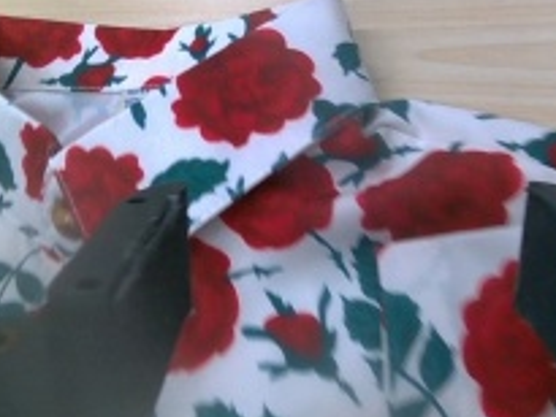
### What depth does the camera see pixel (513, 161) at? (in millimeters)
approx. 143 mm

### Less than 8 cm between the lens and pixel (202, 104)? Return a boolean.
false

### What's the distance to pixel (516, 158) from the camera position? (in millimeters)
approx. 143 mm

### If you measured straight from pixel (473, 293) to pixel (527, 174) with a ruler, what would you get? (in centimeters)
approx. 3.2 cm

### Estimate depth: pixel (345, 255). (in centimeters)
approx. 15.4 cm

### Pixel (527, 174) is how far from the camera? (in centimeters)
approx. 14.0 cm

